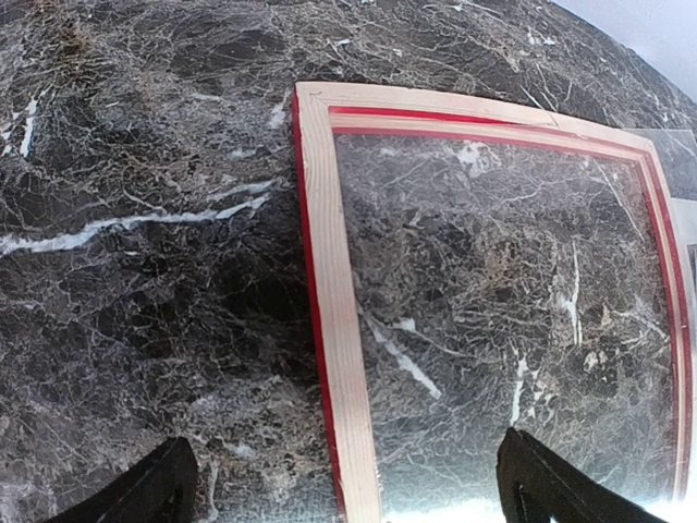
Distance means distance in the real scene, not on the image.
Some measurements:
The segment joining pixel x=638, y=135 and pixel x=332, y=351 has a length of 37.2 cm.
Seen from the camera, of pixel x=429, y=39 and pixel x=288, y=329 the further one is pixel x=429, y=39.
The estimated distance from pixel x=415, y=88 to pixel x=126, y=100 is 16.7 cm.
Of pixel x=415, y=88 and pixel x=638, y=135, the one sitting further away is pixel x=638, y=135.
